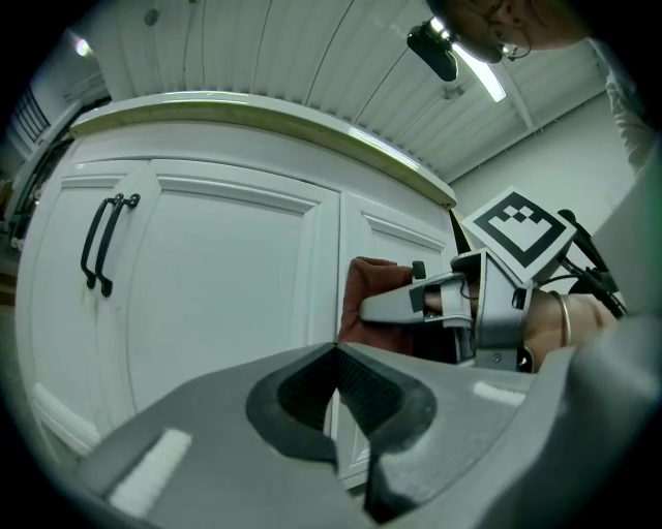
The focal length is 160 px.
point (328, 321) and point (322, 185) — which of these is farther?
point (322, 185)

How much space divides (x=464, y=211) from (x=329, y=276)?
3.07 meters

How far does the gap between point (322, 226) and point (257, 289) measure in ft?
0.36

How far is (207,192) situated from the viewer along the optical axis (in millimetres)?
151

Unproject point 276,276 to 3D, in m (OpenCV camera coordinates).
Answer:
(-0.061, 0.013, 0.167)

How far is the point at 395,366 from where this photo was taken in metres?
0.07

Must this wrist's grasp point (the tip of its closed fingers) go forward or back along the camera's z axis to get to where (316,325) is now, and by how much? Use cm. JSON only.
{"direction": "forward", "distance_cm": 5.8}

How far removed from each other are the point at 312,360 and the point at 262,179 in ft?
0.69

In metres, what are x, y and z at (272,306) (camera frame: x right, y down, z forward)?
(-0.063, 0.044, 0.159)

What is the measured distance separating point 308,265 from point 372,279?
0.07m

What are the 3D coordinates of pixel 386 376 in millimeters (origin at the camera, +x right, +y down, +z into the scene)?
(26, 52, 62)

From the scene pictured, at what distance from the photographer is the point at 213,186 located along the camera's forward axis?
0.15 m

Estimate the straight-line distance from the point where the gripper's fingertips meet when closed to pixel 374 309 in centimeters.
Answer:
5.0

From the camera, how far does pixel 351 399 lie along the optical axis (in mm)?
85

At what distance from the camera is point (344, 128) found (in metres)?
0.22

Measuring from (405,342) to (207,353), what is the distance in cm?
20.3

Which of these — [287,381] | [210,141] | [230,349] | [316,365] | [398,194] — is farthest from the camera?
[398,194]

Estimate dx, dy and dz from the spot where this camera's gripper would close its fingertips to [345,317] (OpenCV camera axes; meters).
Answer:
(0.007, 0.001, 0.047)

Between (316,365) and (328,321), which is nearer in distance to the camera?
(316,365)

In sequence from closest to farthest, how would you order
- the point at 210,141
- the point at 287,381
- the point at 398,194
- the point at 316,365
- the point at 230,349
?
1. the point at 287,381
2. the point at 316,365
3. the point at 230,349
4. the point at 210,141
5. the point at 398,194

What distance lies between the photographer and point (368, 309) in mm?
150

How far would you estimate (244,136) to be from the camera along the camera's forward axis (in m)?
0.18

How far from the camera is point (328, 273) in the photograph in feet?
0.61

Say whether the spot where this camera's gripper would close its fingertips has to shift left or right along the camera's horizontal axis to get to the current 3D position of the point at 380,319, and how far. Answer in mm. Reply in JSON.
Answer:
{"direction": "right", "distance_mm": 38}

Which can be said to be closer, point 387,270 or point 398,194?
point 387,270

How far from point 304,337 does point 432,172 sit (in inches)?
132.08

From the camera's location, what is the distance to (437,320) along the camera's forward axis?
104 millimetres
